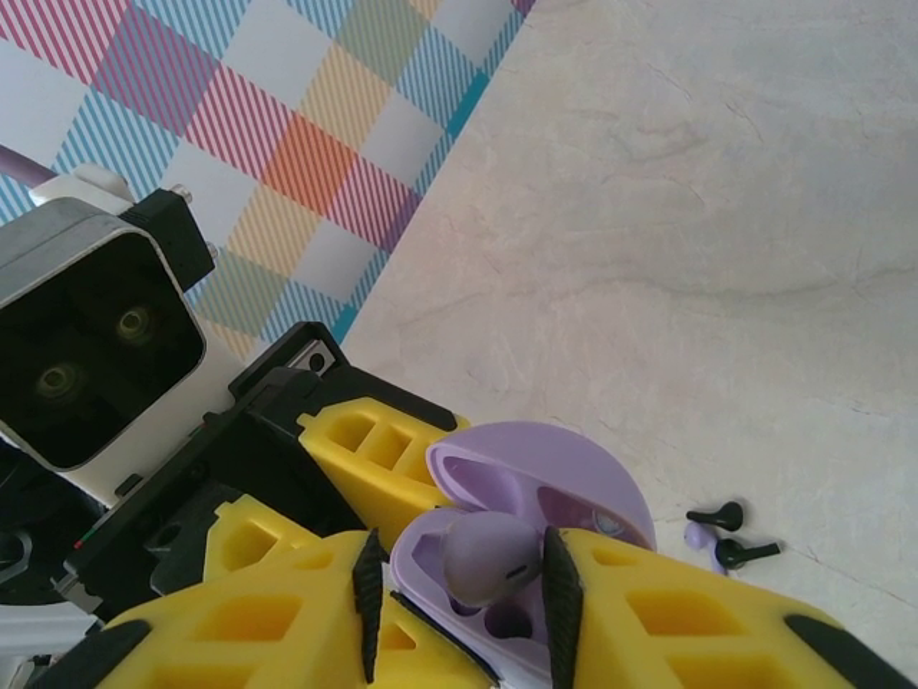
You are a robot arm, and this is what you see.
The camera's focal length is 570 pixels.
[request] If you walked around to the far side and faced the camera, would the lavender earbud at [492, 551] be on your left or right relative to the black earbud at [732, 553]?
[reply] right
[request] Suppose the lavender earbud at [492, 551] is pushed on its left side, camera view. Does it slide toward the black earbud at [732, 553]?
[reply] yes
